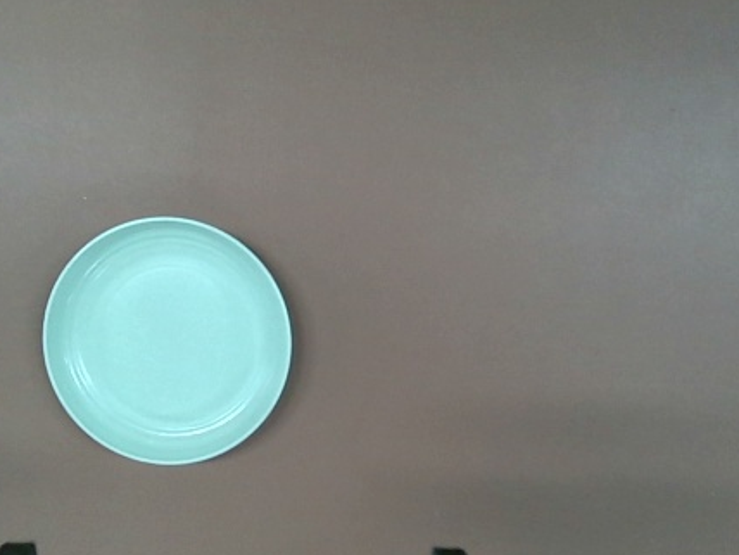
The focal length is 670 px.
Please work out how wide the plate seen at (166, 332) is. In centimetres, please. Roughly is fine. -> 20 cm wide.
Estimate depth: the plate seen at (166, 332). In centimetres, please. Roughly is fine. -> Estimated at 55 cm.
